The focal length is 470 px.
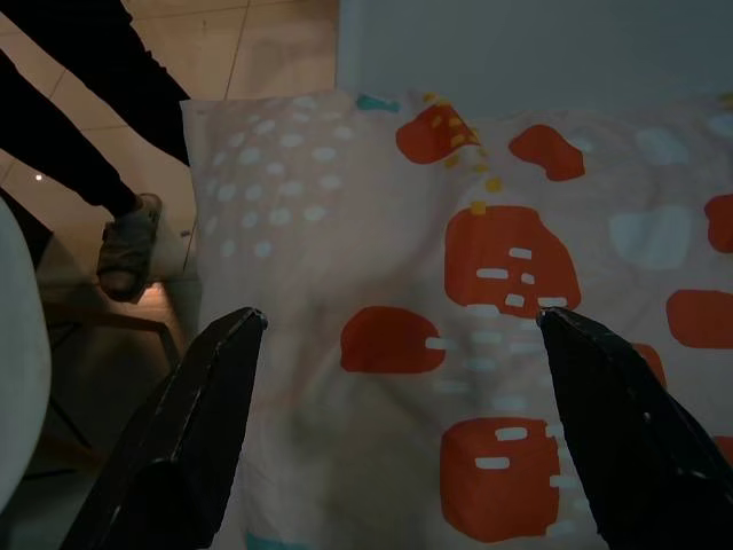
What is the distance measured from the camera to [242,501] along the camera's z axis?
0.252m

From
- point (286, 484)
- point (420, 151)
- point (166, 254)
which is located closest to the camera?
point (286, 484)

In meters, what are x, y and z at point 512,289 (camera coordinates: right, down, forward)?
(0.081, 0.009, 0.275)

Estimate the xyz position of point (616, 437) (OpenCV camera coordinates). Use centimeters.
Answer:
(4.0, 2.7, 7.9)

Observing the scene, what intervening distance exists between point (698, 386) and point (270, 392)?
0.252 m

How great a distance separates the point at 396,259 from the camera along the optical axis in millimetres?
278

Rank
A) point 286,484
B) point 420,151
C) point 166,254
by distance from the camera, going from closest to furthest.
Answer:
1. point 286,484
2. point 420,151
3. point 166,254

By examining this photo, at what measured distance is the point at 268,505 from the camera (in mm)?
246

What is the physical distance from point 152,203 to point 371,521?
1.135m

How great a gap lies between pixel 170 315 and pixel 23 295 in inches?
22.08

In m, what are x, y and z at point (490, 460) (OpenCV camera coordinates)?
(0.062, 0.098, 0.249)

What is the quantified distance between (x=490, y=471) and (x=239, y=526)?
138 mm

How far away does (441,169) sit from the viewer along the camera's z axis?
314mm

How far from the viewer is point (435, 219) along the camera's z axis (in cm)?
28.9

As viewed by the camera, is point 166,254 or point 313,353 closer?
point 313,353

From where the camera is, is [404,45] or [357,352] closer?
[357,352]

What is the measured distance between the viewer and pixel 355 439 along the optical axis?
24.7cm

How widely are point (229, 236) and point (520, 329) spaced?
0.193 m

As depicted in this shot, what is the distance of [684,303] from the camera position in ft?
0.971

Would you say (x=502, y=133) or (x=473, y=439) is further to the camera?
(x=502, y=133)

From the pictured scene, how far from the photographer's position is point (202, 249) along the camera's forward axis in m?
0.332

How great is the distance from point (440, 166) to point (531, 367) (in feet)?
0.464

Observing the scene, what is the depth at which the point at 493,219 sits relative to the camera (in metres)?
0.284
